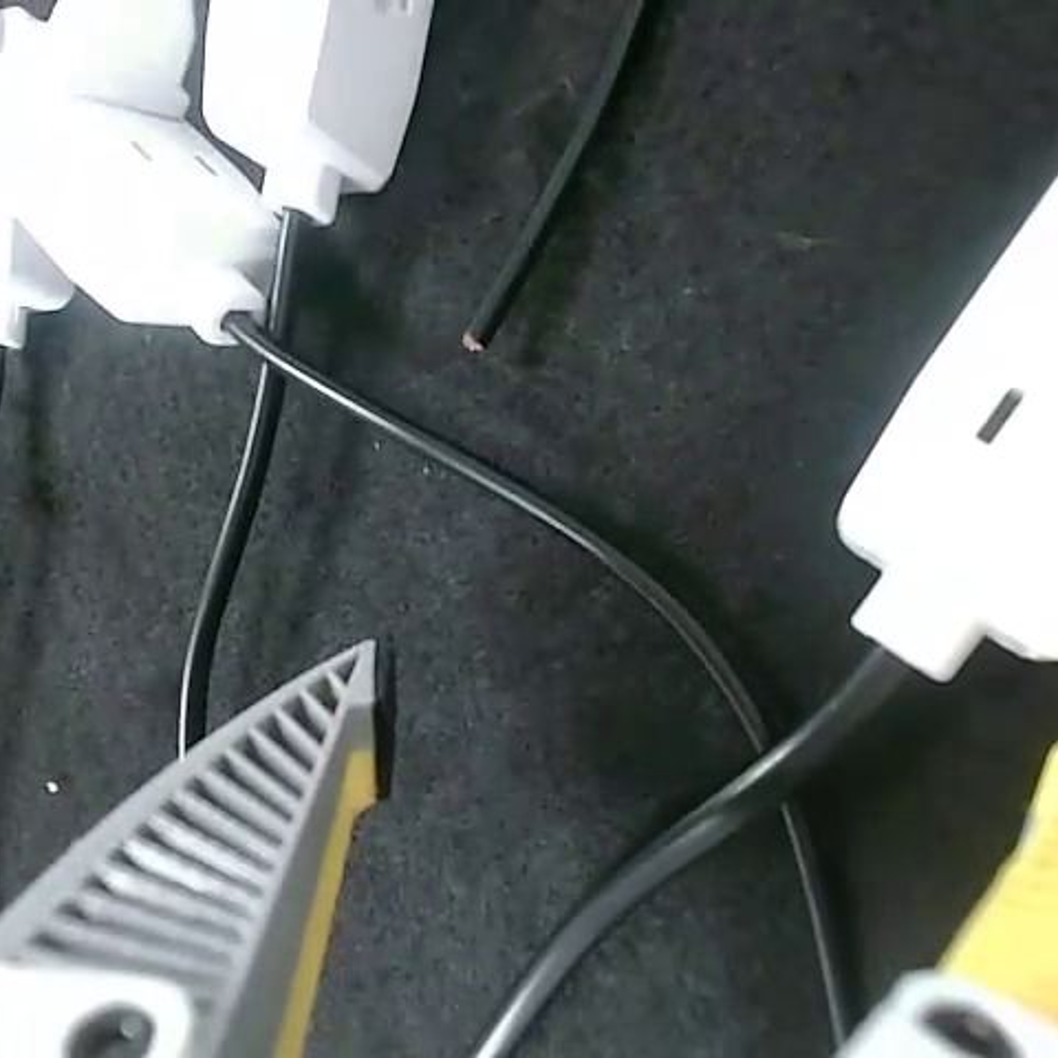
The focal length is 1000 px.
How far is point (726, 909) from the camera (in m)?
0.13
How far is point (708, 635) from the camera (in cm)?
13.3
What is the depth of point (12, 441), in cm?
19.2
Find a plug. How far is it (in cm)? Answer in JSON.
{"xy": [309, 78], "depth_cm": 14.0}
